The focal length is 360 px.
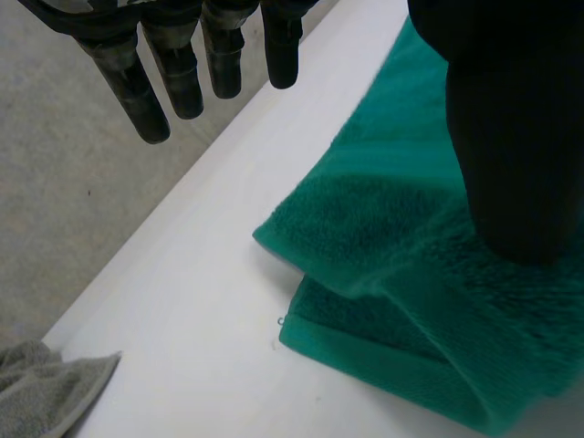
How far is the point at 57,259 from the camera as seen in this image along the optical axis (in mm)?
607

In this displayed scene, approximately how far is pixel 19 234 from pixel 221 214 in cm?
40.8

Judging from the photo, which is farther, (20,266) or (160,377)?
(20,266)

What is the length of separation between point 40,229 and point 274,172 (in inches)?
18.05

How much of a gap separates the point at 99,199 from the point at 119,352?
14.24 inches

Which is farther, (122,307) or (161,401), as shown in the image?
(122,307)

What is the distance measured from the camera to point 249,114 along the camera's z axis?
0.622 m

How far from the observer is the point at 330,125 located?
13.64 inches

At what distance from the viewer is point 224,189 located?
17.61 inches

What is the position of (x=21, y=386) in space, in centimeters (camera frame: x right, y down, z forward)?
(-24.3, 14.7, 31.8)

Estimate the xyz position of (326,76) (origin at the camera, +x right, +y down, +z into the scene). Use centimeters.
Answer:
(4.2, -18.6, 45.5)

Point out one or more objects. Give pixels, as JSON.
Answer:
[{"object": "green towel", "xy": [383, 210]}]

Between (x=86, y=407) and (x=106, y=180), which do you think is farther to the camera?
(x=106, y=180)

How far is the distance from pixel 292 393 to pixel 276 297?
0.068 metres

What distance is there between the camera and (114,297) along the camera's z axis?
1.555 feet

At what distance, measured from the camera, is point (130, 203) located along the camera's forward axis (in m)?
0.641

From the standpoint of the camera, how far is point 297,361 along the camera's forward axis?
0.621 ft

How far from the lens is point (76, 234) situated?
2.008 ft
